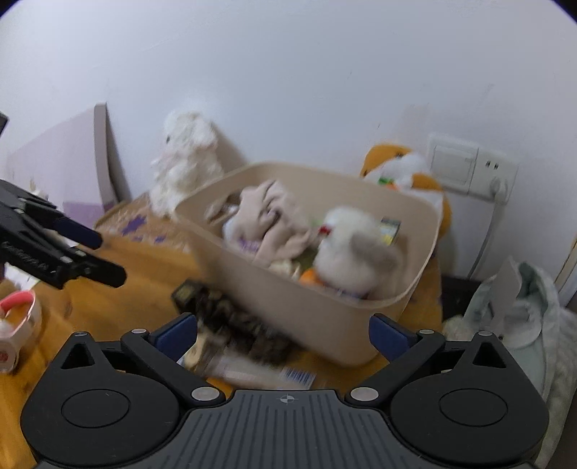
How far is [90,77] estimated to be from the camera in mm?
516

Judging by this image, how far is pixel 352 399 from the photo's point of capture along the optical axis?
0.184 ft

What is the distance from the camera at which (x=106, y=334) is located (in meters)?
0.31

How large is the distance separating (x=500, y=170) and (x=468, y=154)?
69 millimetres

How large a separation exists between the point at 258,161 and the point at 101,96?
548mm

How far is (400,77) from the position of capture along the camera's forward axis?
32.7 cm

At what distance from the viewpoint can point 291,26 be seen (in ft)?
1.08

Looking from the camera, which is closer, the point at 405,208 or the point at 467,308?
the point at 405,208

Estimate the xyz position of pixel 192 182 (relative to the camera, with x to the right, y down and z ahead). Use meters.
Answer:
(-0.171, -0.132, 0.472)

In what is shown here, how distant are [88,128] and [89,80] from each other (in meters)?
0.16

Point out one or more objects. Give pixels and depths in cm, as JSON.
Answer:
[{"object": "beige tub", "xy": [317, 307], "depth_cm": 21.1}, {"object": "wall socket", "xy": [469, 166], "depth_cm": 35.7}, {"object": "beige cloth", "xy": [271, 217], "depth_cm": 28.2}, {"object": "white plush rabbit", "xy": [184, 159], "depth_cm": 44.5}, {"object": "grey-white plush", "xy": [353, 245], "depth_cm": 21.5}, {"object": "dark patterned box", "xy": [231, 318], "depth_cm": 27.4}]

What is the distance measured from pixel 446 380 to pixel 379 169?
35.1 centimetres

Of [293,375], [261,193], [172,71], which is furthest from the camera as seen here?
[172,71]

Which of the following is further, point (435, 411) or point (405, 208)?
point (405, 208)

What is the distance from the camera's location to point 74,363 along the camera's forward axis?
0.06 meters

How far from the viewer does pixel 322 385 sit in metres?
0.25

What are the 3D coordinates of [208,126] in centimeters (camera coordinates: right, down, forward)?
(-13.6, -22.7, 43.6)

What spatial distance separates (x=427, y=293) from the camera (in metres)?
0.34
